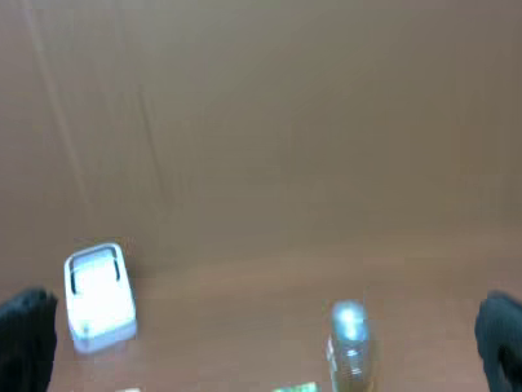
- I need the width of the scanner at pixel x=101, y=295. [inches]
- 3.8 in
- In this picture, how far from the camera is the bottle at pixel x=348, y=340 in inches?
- 13.8 in
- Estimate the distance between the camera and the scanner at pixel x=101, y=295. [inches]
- 24.9 in
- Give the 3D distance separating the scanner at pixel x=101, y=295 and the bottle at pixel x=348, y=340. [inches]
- 17.2 in
